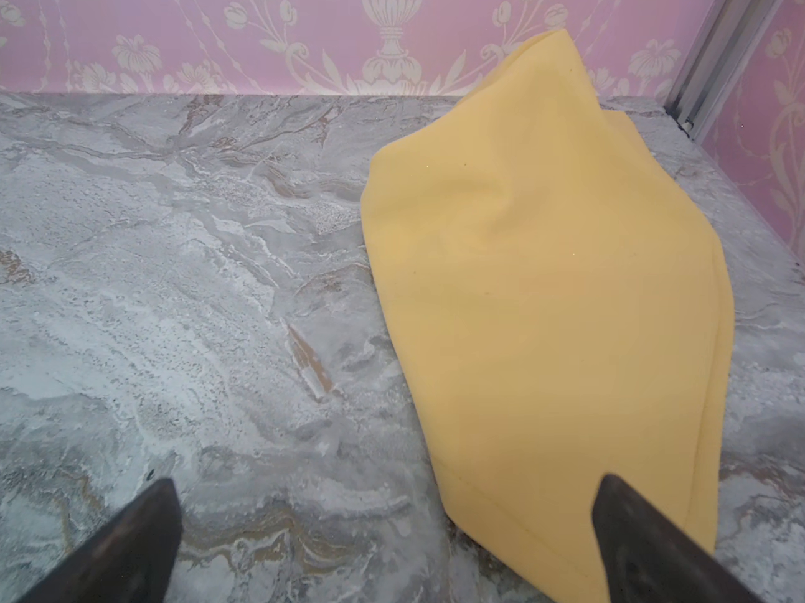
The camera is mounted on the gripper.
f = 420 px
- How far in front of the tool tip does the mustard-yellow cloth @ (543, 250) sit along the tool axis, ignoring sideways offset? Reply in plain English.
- The along-axis distance from the fingertips to the mustard-yellow cloth @ (543, 250) works out to 5.8 in.
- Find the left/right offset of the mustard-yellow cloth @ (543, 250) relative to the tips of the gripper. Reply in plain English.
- The horizontal offset in the image from the tool tip to the mustard-yellow cloth @ (543, 250) is 3.6 in to the right.
